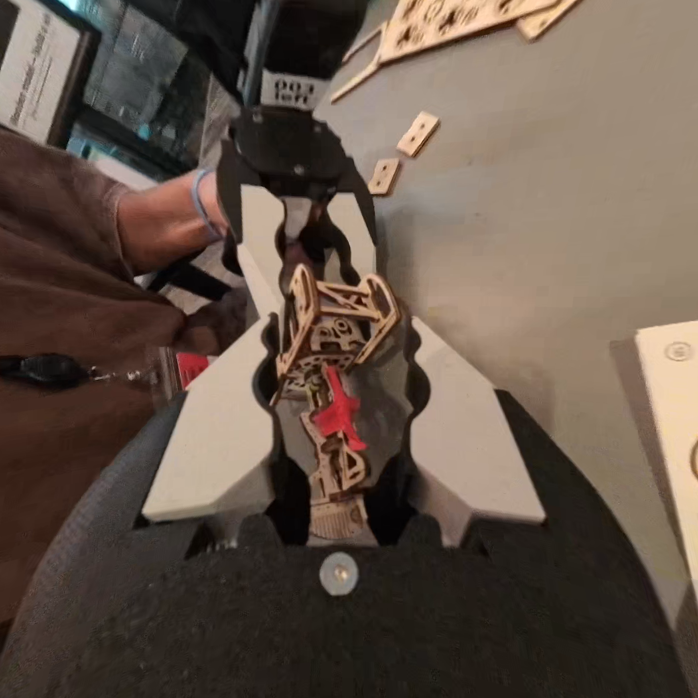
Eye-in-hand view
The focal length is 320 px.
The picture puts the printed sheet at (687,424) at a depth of 12 cm.
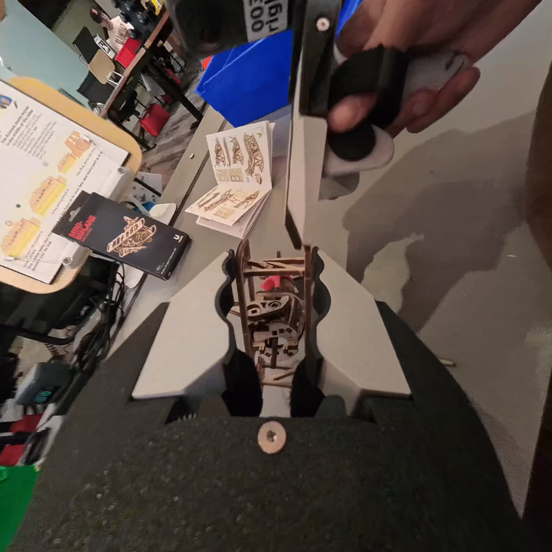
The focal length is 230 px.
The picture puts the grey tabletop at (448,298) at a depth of 17 cm.
